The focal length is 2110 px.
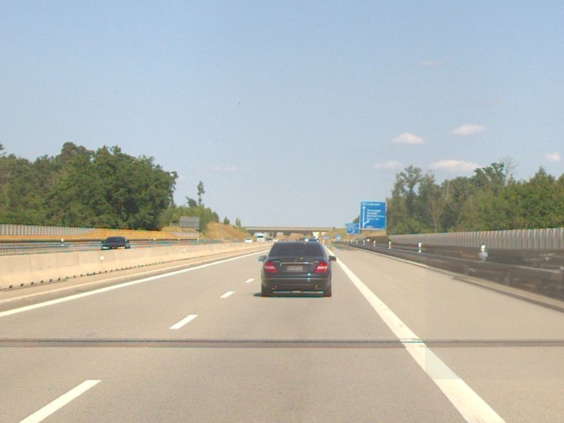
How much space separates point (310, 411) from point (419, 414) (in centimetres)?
102

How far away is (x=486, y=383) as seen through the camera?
2128 cm

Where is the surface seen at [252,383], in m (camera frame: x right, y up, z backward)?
(-0.30, -1.73, -21.23)

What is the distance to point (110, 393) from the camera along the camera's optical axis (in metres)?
20.0

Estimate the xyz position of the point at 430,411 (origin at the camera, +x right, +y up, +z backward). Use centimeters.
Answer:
(128, -172, -1813)

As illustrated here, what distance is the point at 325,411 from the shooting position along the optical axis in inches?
717

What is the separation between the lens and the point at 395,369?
931 inches

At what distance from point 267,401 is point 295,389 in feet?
4.22

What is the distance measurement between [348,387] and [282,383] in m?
0.76

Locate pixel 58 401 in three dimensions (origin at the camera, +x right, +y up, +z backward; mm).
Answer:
(-2035, -1719, -19254)

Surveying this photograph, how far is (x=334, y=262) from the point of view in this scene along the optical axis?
5024cm

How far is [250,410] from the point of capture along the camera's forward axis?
60.0 feet

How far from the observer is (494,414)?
17751mm

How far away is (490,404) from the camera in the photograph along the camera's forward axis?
1893cm

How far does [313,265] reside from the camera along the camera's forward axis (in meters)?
50.2
